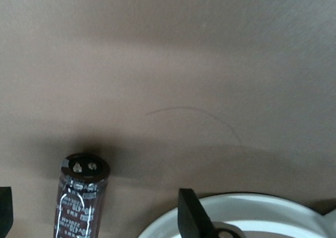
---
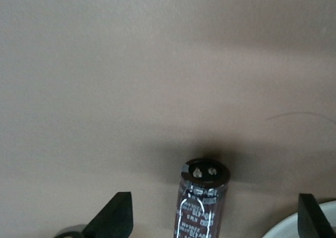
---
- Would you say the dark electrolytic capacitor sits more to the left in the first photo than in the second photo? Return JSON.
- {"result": "yes"}
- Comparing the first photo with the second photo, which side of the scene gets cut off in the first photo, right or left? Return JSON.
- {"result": "left"}
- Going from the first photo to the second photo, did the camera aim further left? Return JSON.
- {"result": "yes"}
